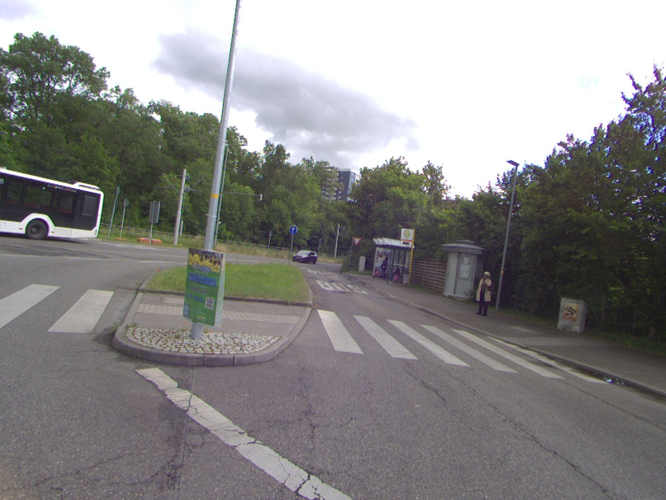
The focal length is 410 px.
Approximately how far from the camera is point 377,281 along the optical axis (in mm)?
27568

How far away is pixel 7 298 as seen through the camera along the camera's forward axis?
24.2 ft

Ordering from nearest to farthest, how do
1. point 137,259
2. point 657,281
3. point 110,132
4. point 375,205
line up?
point 657,281 < point 137,259 < point 375,205 < point 110,132

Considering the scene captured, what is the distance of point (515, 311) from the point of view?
17622mm

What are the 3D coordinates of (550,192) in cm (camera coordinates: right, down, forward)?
(767, -193, 1409)

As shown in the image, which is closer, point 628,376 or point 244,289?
point 628,376

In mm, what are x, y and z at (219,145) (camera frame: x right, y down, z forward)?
(-1549, -1381, 5817)

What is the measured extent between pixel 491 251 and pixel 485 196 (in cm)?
308

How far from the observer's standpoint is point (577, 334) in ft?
44.0

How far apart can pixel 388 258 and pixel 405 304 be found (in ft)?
45.8

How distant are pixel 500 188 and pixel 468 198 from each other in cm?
230

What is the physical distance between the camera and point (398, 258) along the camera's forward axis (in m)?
28.5

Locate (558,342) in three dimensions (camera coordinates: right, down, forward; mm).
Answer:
(6755, 2654, 11844)

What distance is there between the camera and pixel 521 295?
19699mm

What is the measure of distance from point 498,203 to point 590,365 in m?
12.9

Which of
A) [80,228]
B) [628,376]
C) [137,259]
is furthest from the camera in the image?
[80,228]

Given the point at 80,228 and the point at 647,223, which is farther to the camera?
the point at 80,228

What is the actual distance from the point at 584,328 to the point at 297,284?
1030 cm

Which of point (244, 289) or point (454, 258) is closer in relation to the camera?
point (244, 289)

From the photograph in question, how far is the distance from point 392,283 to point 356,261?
14018 mm

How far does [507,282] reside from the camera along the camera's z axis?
19.0 metres

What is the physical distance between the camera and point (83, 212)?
22.5 m

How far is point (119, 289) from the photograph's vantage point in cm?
1005
